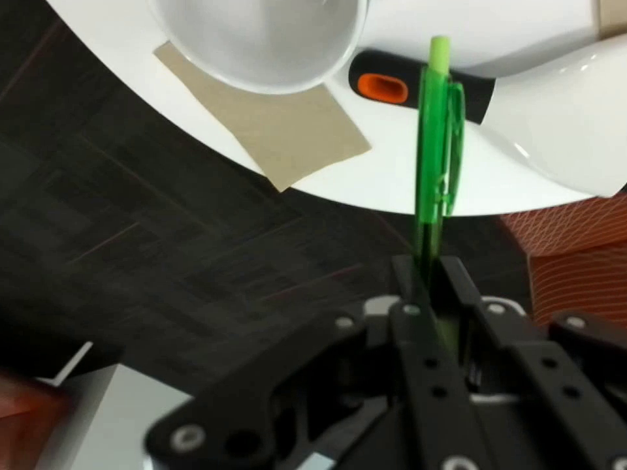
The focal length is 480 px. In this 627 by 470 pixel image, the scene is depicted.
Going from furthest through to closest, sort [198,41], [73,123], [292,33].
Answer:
[73,123]
[292,33]
[198,41]

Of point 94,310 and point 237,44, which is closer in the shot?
point 237,44

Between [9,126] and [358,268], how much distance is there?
1317 millimetres

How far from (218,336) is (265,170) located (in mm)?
2472

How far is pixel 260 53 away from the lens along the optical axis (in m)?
0.300

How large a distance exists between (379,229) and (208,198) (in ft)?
2.058

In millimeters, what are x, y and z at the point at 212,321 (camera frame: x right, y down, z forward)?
(-547, 472, 2638)

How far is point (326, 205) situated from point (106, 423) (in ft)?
8.855

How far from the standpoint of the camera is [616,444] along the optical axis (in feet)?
0.233

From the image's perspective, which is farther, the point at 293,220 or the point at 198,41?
the point at 293,220

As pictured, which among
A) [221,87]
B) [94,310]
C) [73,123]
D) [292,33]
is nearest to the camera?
[292,33]

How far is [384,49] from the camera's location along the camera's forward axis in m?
0.346

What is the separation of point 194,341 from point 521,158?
9.129 ft

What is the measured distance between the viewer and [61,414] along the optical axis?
3551 mm

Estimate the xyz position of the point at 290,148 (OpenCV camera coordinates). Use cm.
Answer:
(-2.1, -7.9, 44.1)

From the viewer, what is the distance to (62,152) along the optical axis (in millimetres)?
1690

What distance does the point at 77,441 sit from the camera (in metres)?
3.294

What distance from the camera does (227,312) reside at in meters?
2.514

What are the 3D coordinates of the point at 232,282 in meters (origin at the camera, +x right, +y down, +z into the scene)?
(-0.371, 0.222, 2.235)

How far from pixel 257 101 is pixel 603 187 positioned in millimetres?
288

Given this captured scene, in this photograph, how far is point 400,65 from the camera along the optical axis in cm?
33.5

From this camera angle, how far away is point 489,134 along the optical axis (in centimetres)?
34.8
